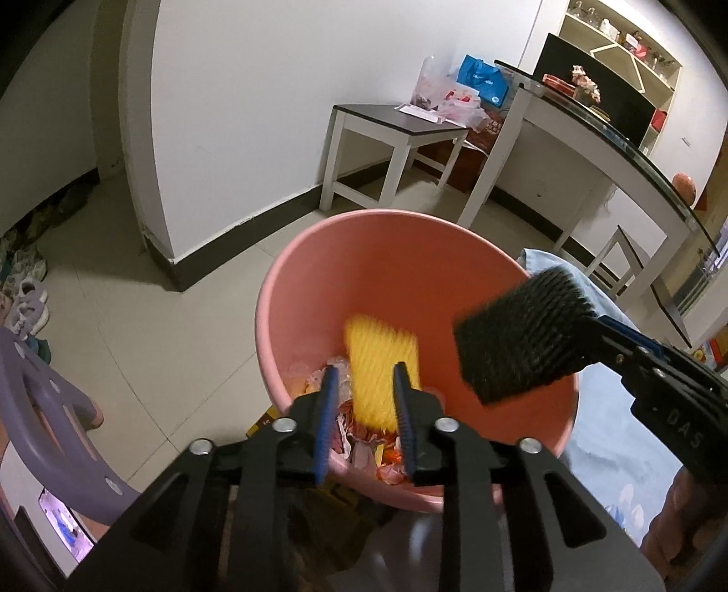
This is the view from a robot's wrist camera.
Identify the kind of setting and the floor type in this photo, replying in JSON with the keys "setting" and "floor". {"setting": "room in a home", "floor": "light-coloured tiles"}
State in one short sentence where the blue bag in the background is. The blue bag is on the small stool-like table against the wall.
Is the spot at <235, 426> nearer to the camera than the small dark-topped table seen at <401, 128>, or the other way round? The spot at <235, 426> is closer.
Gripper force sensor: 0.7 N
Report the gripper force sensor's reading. 0.7 N
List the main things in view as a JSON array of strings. ["pink bucket", "yellow object", "black gripper", "small dark-topped table", "blue bag", "glass-topped table", "shoes", "purple plastic chair or stool", "phone with lit screen", "wall shelves"]
